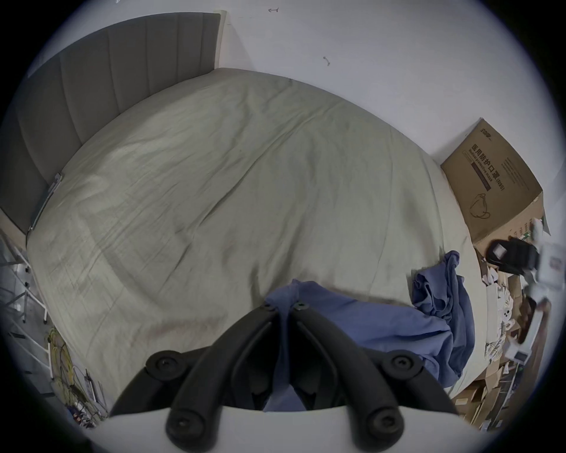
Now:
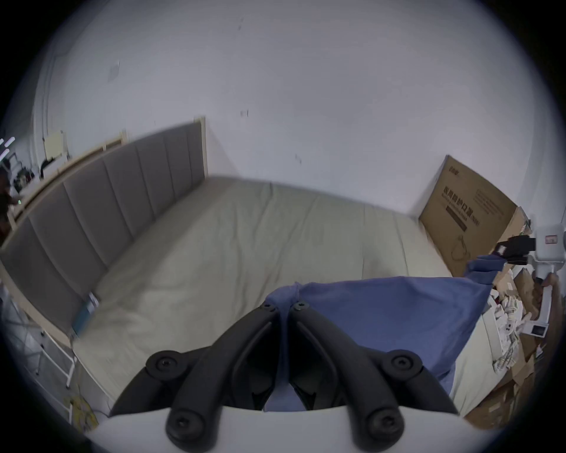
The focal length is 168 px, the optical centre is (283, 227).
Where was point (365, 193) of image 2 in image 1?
[392, 115]
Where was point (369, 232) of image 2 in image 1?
[396, 146]
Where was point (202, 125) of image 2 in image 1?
[222, 17]
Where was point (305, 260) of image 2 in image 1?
[327, 136]
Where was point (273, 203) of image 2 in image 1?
[292, 91]
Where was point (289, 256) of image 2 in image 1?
[309, 128]
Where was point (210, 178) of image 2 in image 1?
[220, 69]
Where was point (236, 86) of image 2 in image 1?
out of view
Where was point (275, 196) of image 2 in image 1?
[294, 86]
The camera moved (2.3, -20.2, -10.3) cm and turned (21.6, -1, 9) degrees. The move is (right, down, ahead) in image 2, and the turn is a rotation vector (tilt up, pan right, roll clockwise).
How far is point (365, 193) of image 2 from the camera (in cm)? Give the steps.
Same point in image 1: (392, 115)
Lens distortion: too large to triangulate
Depth by eye ≈ 93.4 cm
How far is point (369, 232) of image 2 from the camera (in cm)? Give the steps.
Same point in image 1: (396, 146)
Lens distortion: too large to triangulate
Depth by eye ≈ 71.1 cm
